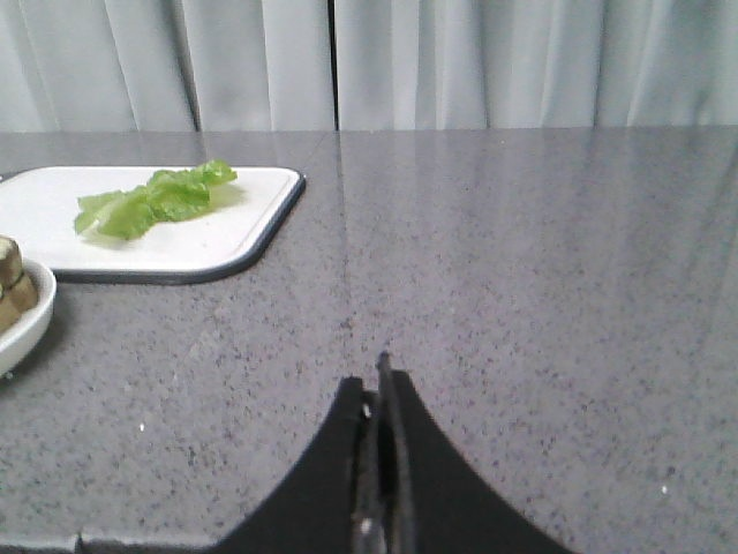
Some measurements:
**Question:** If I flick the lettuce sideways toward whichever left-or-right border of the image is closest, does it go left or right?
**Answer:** left

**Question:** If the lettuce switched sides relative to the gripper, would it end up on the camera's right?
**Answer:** yes

